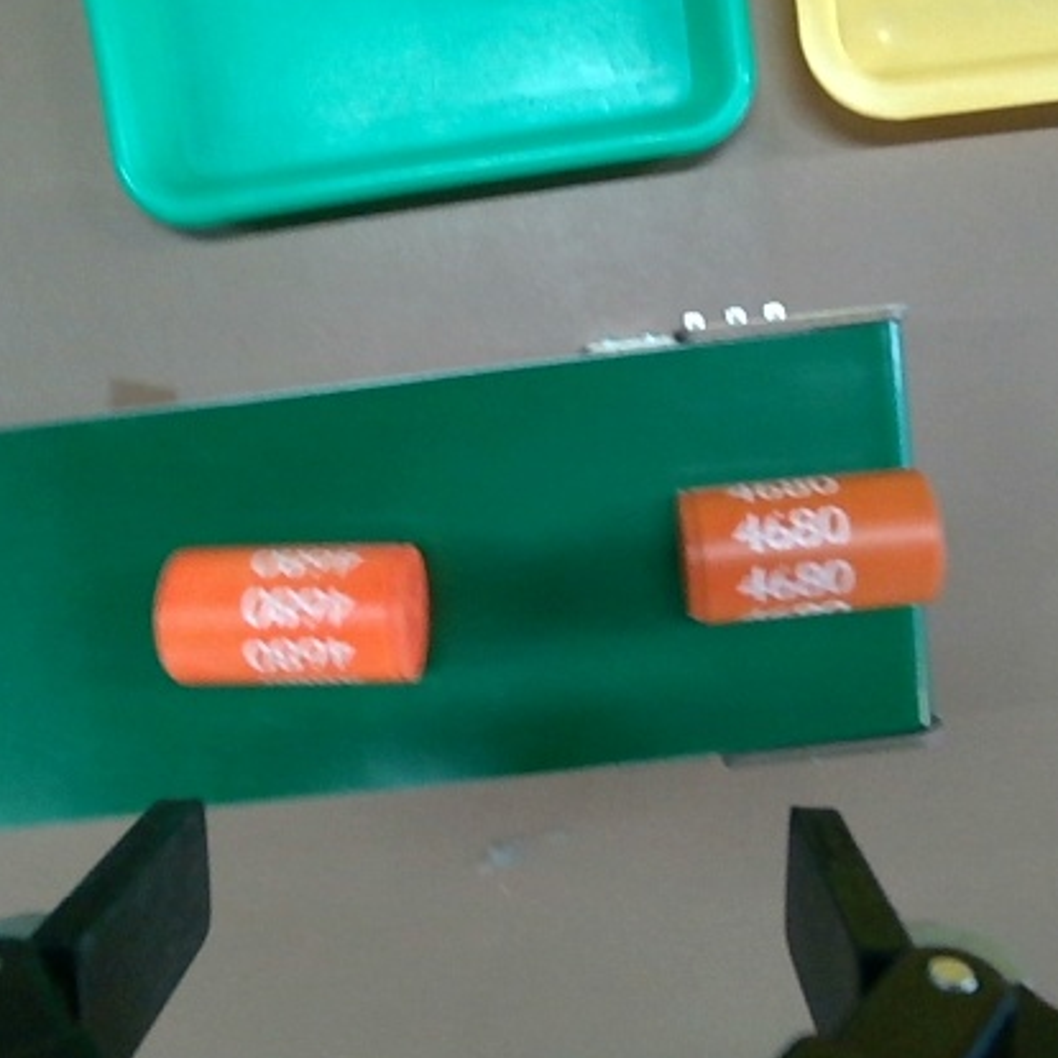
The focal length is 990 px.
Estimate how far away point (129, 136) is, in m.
0.385
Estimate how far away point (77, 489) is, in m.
0.353
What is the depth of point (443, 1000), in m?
0.450
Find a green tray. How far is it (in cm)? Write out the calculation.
Location: (517, 19)
Edge pixels: (93, 40), (747, 40)
Size in pixels = 747 - 93 = 654 px
Real size: about 25.3 cm
Depth = focal length * real size / size in pixels = 990 * 25.3 / 654 = 38.3 cm
